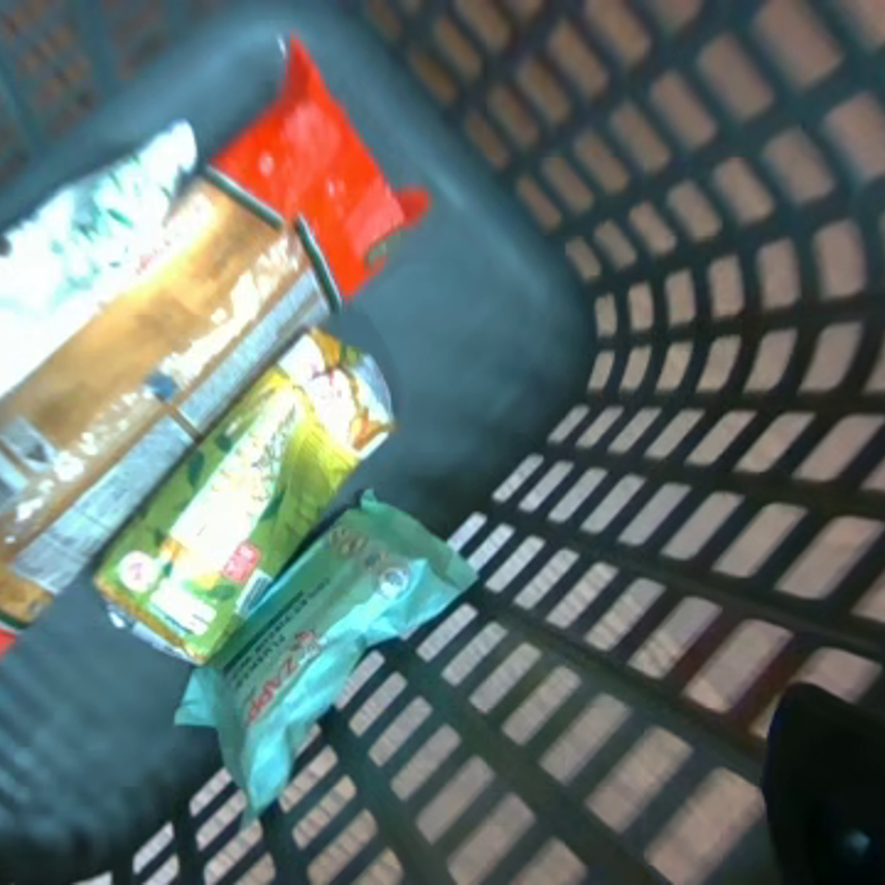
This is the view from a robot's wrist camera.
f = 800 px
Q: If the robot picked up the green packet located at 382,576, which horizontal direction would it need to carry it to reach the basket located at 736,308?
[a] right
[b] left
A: a
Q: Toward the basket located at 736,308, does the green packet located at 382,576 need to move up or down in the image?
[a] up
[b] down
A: a
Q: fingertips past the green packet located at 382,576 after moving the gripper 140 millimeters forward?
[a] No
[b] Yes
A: a
